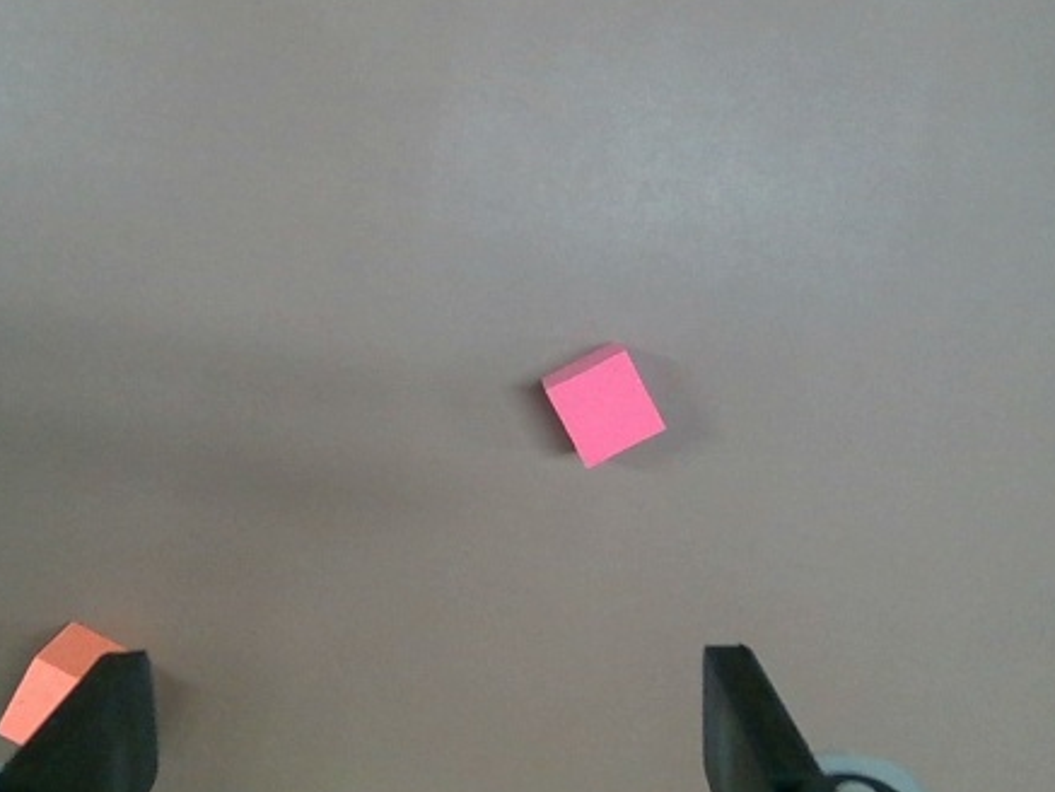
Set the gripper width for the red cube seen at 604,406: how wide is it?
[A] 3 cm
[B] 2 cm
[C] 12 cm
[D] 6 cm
[D] 6 cm
